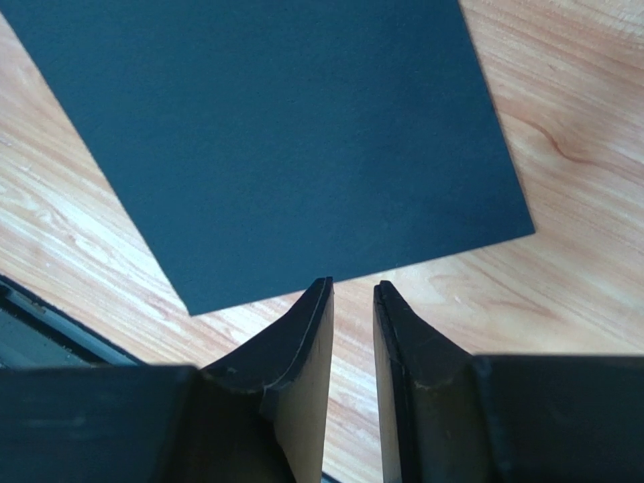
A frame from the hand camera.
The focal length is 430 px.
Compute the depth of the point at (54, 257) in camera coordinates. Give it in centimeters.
Somewhere near 30.1 centimeters.
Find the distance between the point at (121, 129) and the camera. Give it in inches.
Maybe 8.9 inches.
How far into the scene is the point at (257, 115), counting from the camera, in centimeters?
Close to 19.0 centimeters.
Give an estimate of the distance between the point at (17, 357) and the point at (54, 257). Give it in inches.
I'd say 5.6 inches.
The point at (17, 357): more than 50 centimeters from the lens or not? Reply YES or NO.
NO
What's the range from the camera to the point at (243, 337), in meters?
Depth: 0.260 meters.
